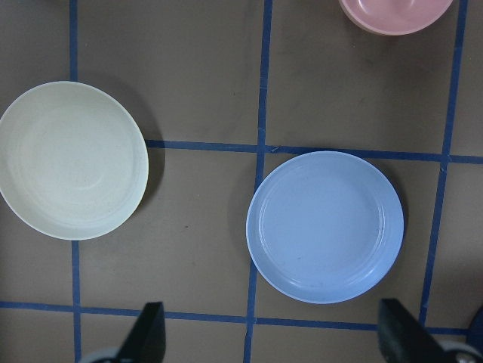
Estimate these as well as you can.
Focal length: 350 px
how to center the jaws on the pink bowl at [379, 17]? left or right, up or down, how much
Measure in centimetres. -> right by 15.1 centimeters, up by 22.9 centimeters
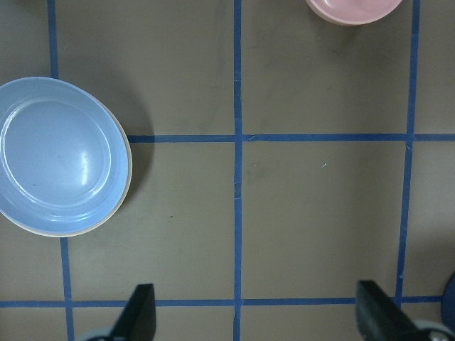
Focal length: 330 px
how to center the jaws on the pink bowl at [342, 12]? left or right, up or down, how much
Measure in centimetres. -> right by 13.1 centimeters, up by 23.4 centimeters
